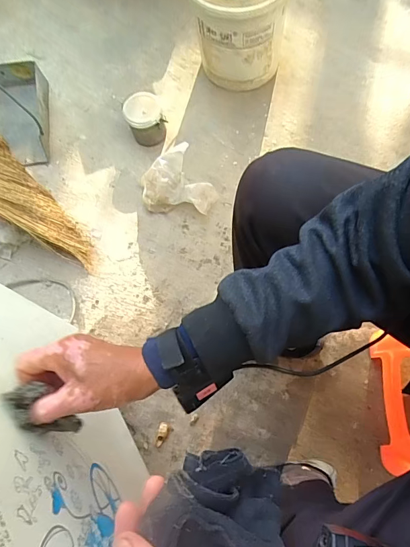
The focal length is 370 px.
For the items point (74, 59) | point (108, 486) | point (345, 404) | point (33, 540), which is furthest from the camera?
point (74, 59)

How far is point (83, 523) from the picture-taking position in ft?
1.230

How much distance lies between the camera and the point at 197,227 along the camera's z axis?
1033 millimetres

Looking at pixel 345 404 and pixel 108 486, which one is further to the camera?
pixel 345 404

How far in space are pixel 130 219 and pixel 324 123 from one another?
63.1 centimetres

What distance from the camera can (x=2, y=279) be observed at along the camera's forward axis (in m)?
1.038

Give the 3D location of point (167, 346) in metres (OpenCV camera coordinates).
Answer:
(-0.036, 0.074, 0.367)

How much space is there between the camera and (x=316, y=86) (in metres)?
1.218

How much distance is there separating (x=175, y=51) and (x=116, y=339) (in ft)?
2.995

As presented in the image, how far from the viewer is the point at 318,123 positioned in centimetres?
114.7

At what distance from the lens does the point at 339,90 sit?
1217 mm

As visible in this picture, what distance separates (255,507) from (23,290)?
91.9 cm

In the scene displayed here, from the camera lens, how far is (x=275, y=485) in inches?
12.00

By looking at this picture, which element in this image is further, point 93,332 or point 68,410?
point 93,332

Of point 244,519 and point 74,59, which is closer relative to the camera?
point 244,519

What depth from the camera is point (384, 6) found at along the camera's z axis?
4.327 ft

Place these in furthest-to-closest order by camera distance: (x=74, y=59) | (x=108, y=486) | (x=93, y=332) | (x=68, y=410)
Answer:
(x=74, y=59)
(x=93, y=332)
(x=108, y=486)
(x=68, y=410)

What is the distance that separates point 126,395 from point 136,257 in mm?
676

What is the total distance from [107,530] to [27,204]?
2.554 ft

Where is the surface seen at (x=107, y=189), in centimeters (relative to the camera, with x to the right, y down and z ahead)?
(-26.6, -22.2, 110.6)

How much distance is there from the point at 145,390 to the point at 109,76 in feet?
3.772

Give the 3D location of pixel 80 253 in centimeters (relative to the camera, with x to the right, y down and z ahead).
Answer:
(-31.0, -4.3, 98.6)

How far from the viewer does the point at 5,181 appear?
988 mm
